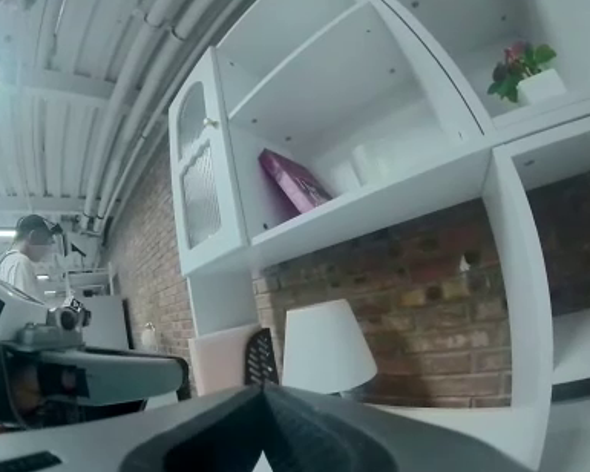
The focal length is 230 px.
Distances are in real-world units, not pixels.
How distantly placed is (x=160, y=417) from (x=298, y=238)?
408 mm

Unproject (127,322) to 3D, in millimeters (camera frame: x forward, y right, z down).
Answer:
(2074, -1870, 931)

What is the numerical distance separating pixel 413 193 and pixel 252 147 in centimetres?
38.3

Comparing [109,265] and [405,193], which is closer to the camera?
[405,193]

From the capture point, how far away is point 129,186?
201.9 cm

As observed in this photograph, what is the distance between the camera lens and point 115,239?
2489 millimetres

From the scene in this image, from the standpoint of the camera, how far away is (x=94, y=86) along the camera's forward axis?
119.1cm

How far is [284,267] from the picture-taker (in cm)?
77.2

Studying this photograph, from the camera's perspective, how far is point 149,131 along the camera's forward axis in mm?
1472

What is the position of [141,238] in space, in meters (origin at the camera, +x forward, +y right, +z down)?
(1.764, -1.323, -0.014)

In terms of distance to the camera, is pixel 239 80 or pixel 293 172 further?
pixel 239 80

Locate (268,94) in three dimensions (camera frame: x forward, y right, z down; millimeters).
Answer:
(477, -50, -311)

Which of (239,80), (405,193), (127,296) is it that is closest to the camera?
(405,193)

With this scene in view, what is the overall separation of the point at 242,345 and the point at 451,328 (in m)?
0.532

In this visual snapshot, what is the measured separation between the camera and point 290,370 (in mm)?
432

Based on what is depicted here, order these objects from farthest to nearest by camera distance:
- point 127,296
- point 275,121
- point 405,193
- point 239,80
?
point 127,296 > point 239,80 > point 275,121 > point 405,193

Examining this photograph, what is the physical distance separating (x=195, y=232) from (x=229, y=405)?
0.558 metres

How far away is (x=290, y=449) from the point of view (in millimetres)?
72

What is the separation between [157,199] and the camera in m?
1.573

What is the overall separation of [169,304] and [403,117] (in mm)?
1558

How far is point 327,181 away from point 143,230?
1.790 m

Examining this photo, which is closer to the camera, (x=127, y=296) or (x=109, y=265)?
(x=127, y=296)

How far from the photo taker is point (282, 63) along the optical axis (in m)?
0.418
